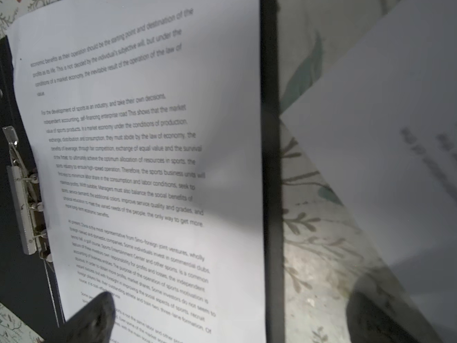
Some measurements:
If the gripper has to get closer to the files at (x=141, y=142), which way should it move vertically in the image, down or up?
Up

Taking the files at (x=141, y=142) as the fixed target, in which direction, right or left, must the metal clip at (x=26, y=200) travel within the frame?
Right

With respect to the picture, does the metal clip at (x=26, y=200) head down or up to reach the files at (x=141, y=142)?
Up

